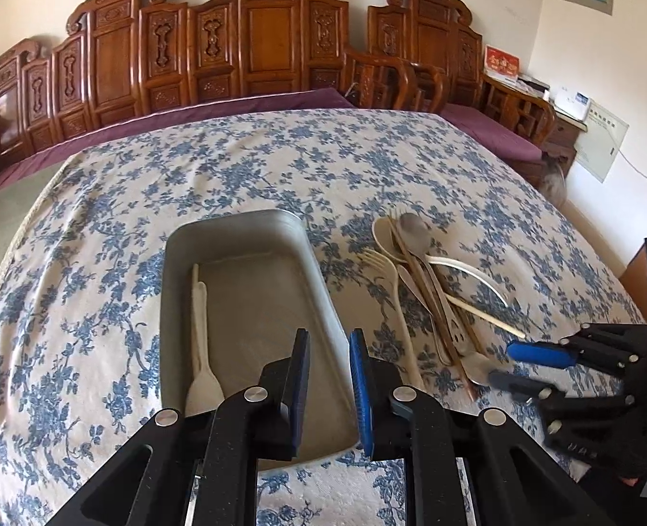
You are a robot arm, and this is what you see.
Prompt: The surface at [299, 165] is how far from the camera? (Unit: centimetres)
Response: ~43.7 cm

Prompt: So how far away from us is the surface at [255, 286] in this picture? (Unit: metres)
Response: ~0.272 m

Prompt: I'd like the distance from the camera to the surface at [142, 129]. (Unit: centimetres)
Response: ~85.5 cm

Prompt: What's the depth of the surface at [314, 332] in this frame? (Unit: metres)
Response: ~0.245 m

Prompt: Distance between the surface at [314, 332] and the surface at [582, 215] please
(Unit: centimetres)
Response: ~193.9 cm

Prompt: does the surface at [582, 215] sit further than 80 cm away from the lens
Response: yes

